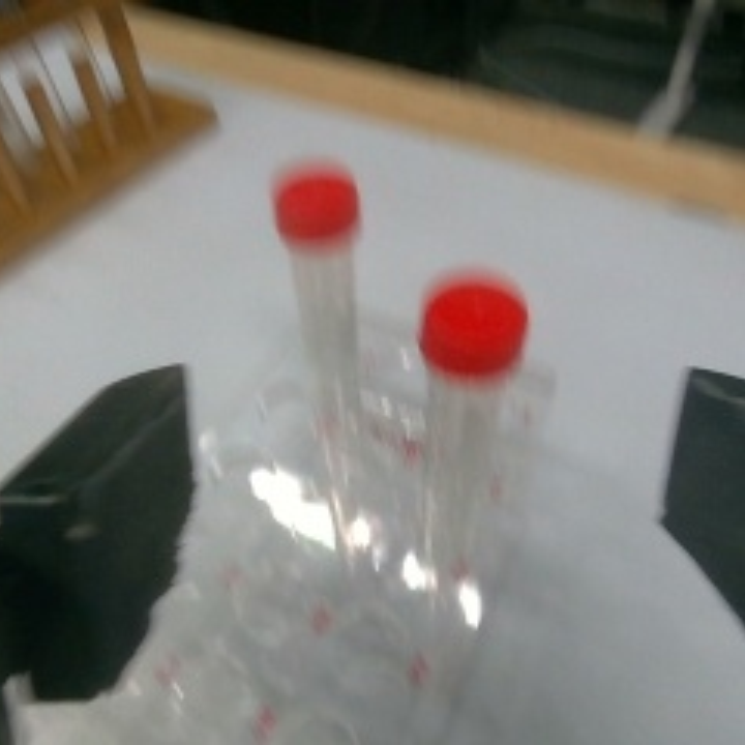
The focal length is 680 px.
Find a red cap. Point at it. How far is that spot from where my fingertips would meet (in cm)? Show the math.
Where the fingertips would meet: at (415, 411), depth ≈ 11.2 cm
Red cap: at (476, 315), depth ≈ 13.1 cm
Forward = object depth - fingertip depth = 13.1 - 11.2 = 1.9 cm
Right of the fingertips ≈ 1.3 cm
Down from the fingertips ≈ -1.7 cm
Total distance = √(forward² + right² + down²) = √(1.9² + 1.3² + (-1.7)²) = 2.9 cm
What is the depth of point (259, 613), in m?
0.221
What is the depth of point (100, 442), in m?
0.071
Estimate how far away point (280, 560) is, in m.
0.233
